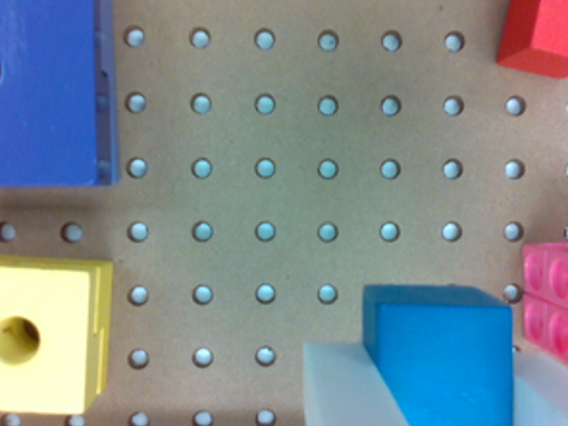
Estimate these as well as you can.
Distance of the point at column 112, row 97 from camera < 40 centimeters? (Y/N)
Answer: Y
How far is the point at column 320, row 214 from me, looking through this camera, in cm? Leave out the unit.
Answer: 23.8
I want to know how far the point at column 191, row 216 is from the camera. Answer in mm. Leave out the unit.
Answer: 236
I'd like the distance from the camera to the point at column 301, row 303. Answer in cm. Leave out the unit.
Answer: 23.9
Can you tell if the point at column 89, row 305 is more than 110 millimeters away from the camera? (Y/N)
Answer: Y
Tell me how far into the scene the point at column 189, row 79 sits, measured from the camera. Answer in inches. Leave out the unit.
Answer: 9.2
